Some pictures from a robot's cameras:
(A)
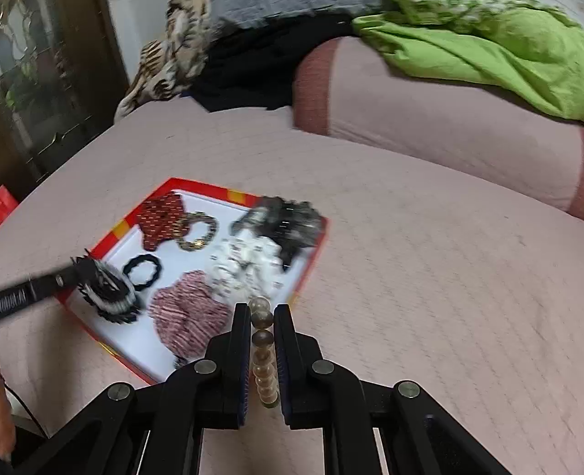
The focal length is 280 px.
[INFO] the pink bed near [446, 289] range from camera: 31.4 centimeters.
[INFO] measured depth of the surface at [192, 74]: 71.0 centimeters.
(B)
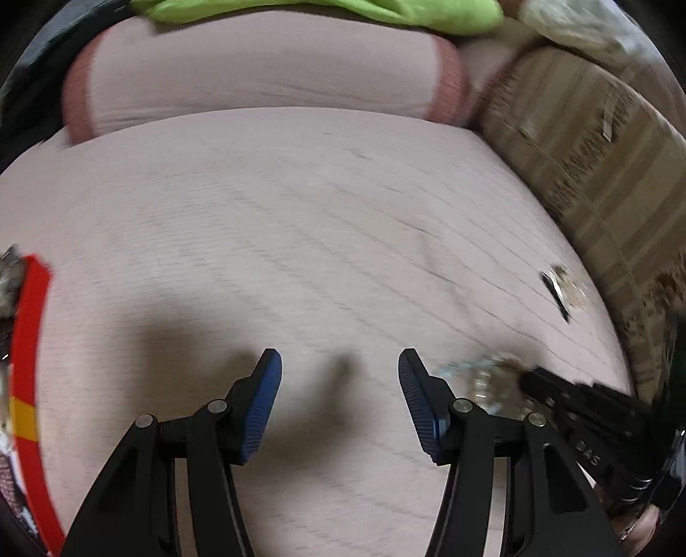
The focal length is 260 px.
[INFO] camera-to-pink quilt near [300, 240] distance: 19.9 centimeters.
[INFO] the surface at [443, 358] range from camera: 17.4 centimeters.
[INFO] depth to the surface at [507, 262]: 24.6 centimeters.
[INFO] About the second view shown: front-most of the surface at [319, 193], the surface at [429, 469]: The surface at [429, 469].
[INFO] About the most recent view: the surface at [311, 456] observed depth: 12.5 centimeters.
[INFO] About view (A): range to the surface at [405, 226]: 38.8 centimeters.
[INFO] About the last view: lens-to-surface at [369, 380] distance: 15.6 centimeters.
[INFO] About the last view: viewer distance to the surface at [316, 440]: 13.1 centimeters.
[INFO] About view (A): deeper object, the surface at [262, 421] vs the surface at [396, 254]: The surface at [396, 254].
